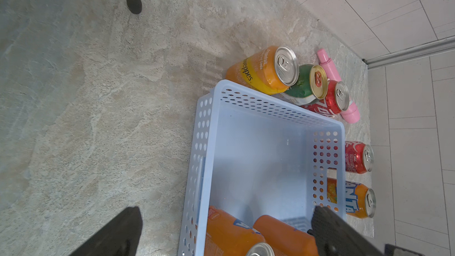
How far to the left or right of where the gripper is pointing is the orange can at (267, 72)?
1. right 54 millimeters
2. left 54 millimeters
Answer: 1
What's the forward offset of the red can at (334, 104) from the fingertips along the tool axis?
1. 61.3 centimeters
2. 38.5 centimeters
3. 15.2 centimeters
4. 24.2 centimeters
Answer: 4
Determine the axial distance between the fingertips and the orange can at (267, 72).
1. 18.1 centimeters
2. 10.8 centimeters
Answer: 1
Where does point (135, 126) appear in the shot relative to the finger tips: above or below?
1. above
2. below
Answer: 1
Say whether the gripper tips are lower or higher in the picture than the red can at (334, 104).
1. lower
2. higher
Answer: 1
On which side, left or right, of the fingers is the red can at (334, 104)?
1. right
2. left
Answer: 1
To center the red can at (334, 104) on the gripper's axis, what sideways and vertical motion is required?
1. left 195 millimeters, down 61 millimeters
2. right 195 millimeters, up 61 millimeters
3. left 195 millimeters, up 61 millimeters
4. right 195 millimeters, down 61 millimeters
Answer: 4
